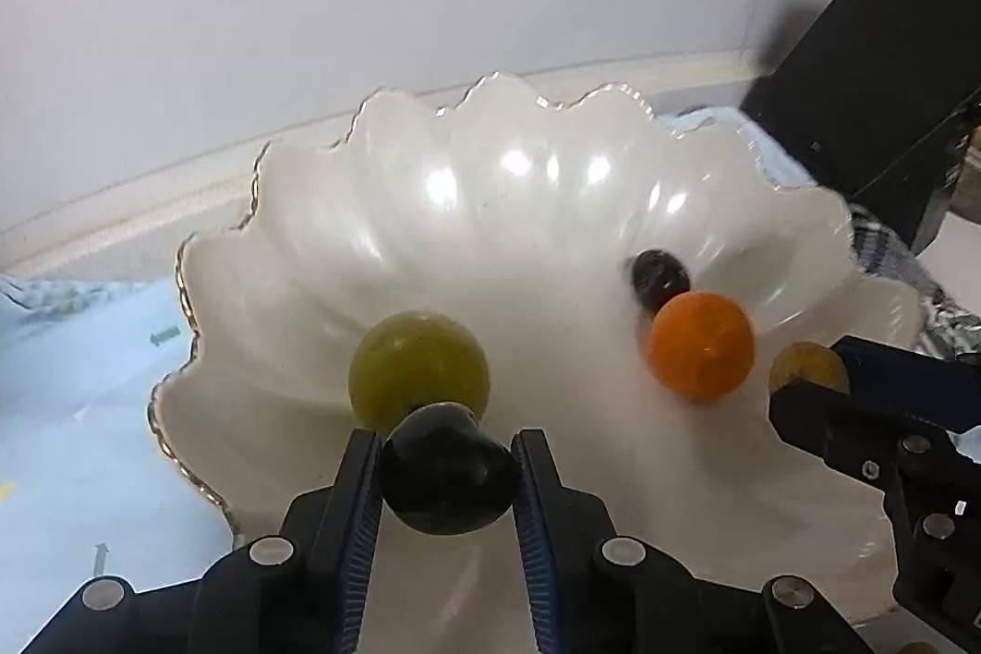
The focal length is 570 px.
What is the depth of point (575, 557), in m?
0.078
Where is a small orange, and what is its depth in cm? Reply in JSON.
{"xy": [701, 342], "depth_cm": 20.1}
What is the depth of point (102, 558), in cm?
17.0
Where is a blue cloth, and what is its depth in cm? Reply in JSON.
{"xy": [29, 471], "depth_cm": 18.8}
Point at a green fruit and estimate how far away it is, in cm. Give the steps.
Position in the image: (418, 358)
Endpoints: (348, 383), (484, 356)
Span in pixels = sqrt((484 - 348)^2 + (383 - 356)^2) = 139 px
Real span: about 4.6 cm
Distance from the camera = focal length * real span / span in pixels = 570 * 4.6 / 139 = 18.9 cm
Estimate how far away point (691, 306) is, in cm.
20.8
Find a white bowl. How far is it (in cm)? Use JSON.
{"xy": [501, 212], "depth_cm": 27.4}
